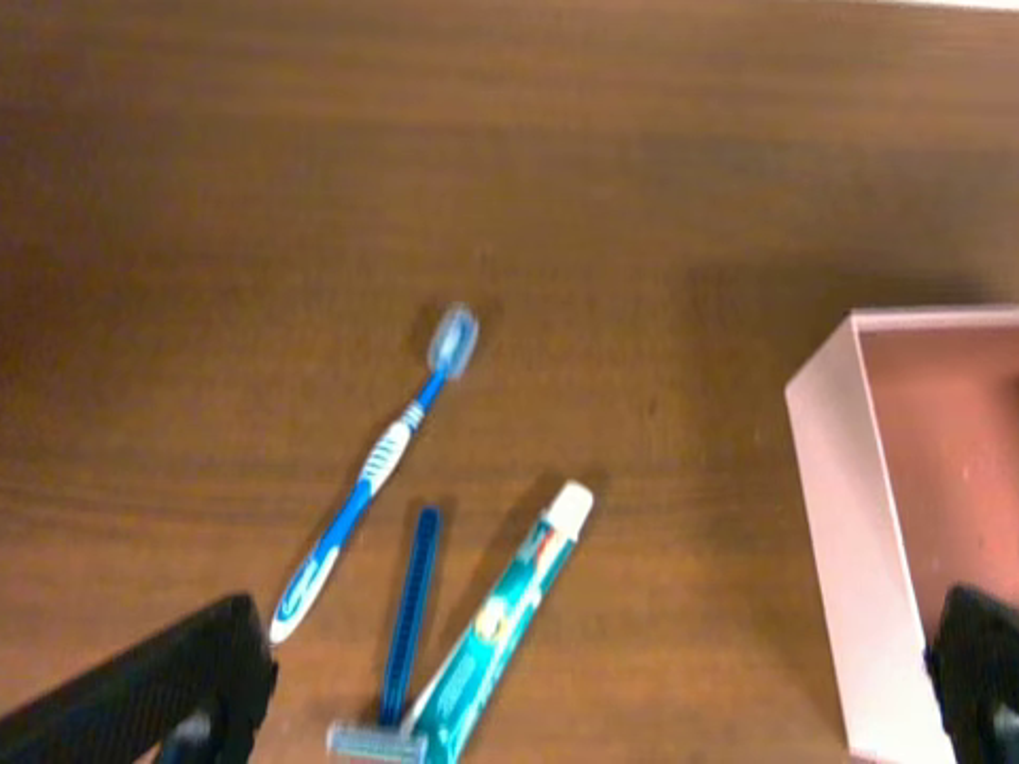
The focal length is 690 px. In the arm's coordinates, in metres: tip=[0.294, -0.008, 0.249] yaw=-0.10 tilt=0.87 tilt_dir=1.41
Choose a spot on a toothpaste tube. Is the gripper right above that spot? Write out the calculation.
Toothpaste tube: at (446, 709)
Where the gripper would land: (563, 667)
Error right in the picture ~ -0.052 m
Error up in the picture ~ -0.018 m
Picture right, in the arm's axes = (cos(yaw), sin(yaw)) = (cos(-0.10), sin(-0.10)) = (0.995, -0.100)
Picture up, in the arm's axes = (-sin(yaw), cos(yaw)) = (0.100, 0.995)
Move = error right * picture right + error up * picture up = -0.052 * (0.995, -0.100) + (-0.018) * (0.100, 0.995) = (-0.054, -0.013) m
Goal = tip + move = (0.294, -0.008) + (-0.054, -0.013) = (0.240, -0.021) m
Length of the move = sqrt((-0.054)**2 + (-0.013)**2) = 0.056 m
Lined up (within 0.02 m)? 0.056 >= 0.02, so no
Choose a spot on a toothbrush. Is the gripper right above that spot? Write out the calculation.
Toothbrush: at (457, 336)
Where the gripper would land: (563, 667)
Error right in the picture ~ -0.062 m
Error up in the picture ~ 0.165 m
Picture right, in the arm's axes = (cos(yaw), sin(yaw)) = (cos(-0.10), sin(-0.10)) = (0.995, -0.100)
Picture up, in the arm's axes = (-sin(yaw), cos(yaw)) = (0.100, 0.995)
Move = error right * picture right + error up * picture up = -0.062 * (0.995, -0.100) + 0.165 * (0.100, 0.995) = (-0.045, 0.170) m
Goal = tip + move = (0.294, -0.008) + (-0.045, 0.170) = (0.249, 0.162) m
Length of the move = sqrt((-0.045)**2 + 0.170**2) = 0.176 m
Lined up (within 0.02 m)? 0.176 >= 0.02, so no
